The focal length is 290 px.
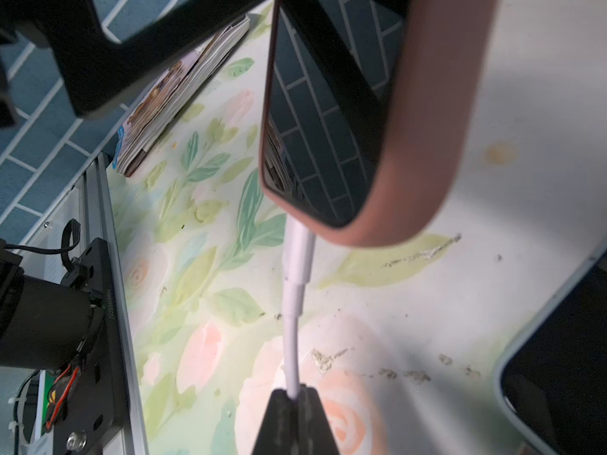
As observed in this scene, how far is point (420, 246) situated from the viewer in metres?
0.142

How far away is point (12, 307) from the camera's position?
0.188m

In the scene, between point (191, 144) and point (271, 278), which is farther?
point (191, 144)

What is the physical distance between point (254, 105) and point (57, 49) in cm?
22.3

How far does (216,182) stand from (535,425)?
23.3cm

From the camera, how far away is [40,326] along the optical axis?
0.199 meters

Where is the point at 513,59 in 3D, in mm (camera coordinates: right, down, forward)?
(107, -81, 159)

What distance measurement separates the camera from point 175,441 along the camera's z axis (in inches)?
6.47

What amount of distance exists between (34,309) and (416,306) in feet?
0.827

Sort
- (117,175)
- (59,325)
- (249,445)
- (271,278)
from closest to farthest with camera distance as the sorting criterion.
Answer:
(249,445) → (271,278) → (59,325) → (117,175)

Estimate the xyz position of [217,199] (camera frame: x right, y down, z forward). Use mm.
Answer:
(-72, -21, 239)

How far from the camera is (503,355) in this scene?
103mm

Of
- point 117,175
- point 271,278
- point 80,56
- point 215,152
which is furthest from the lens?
point 117,175

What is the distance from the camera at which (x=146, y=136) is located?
0.333m

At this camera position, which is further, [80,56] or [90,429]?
[90,429]

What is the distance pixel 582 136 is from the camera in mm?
128

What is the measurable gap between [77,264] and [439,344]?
1.103 feet

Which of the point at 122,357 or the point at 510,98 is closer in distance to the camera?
the point at 510,98

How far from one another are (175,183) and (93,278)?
0.380 ft

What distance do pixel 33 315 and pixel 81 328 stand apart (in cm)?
3.4

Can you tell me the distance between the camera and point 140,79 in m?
0.063

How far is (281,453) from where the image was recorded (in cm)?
6.6

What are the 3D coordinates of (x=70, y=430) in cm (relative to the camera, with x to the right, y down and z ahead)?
(-16.8, 13.6, 19.8)
